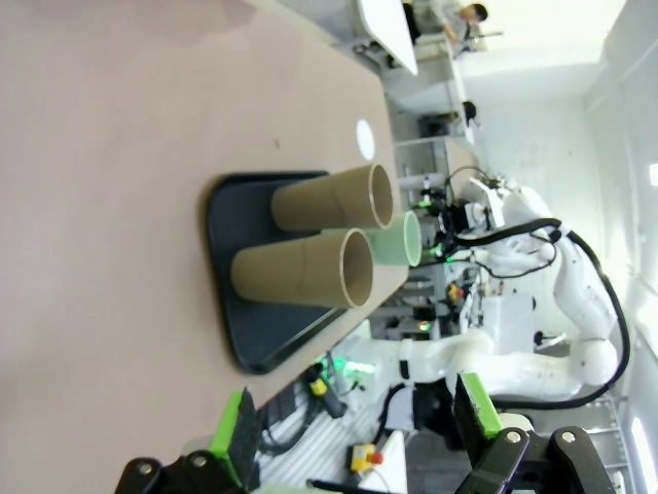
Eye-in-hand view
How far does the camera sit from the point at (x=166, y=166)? About 37.0 centimetres.
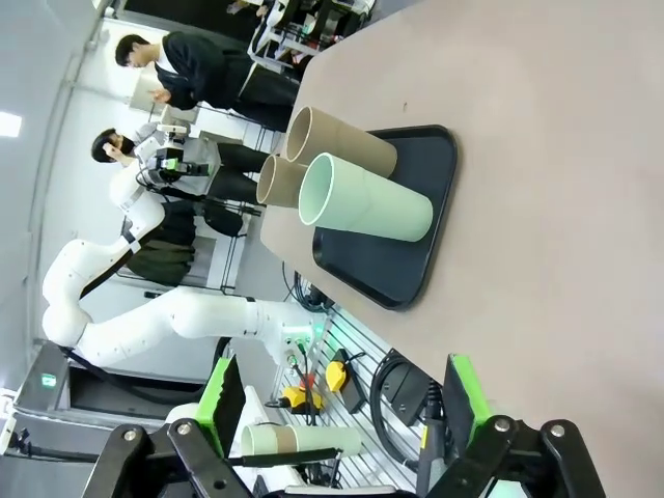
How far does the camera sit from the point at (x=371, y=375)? About 76.8 centimetres.
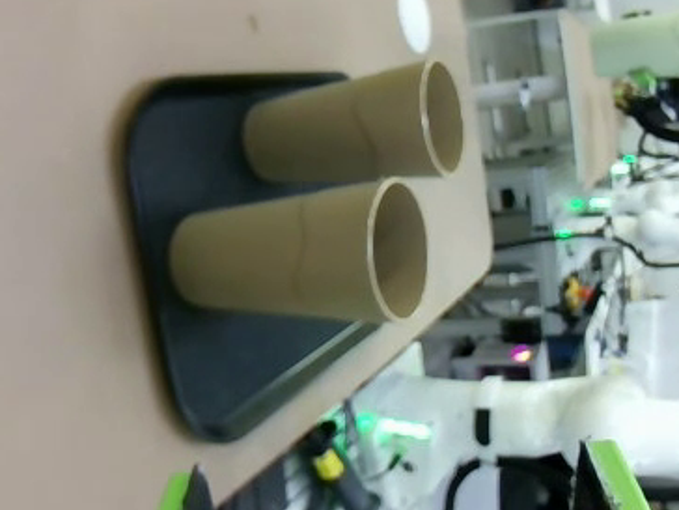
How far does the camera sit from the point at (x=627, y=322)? About 243.7 centimetres.
